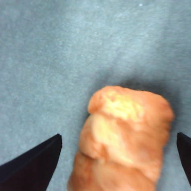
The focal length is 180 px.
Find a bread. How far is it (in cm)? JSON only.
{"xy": [124, 140], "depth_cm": 10.3}
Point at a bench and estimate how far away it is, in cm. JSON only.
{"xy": [48, 60], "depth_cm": 15.8}
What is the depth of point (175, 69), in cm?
14.6
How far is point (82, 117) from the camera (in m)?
0.150
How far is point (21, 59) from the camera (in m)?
0.161
